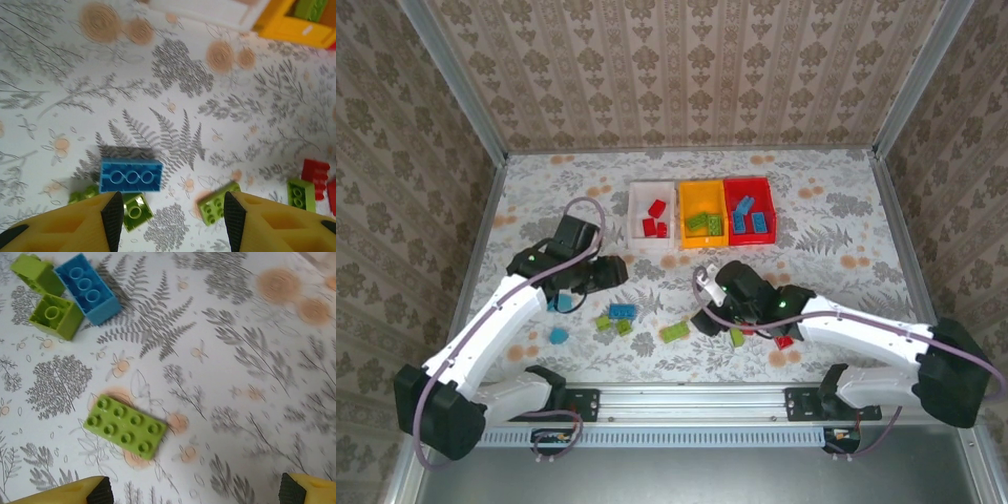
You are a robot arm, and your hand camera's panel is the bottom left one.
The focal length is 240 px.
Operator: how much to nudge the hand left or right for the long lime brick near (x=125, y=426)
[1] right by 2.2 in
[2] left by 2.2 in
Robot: 2
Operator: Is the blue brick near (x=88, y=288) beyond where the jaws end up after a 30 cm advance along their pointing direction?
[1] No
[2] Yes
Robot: 1
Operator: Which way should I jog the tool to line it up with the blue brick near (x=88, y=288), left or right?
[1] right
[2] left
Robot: 2
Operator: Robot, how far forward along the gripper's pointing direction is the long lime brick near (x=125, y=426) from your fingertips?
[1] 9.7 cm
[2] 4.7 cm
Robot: 1
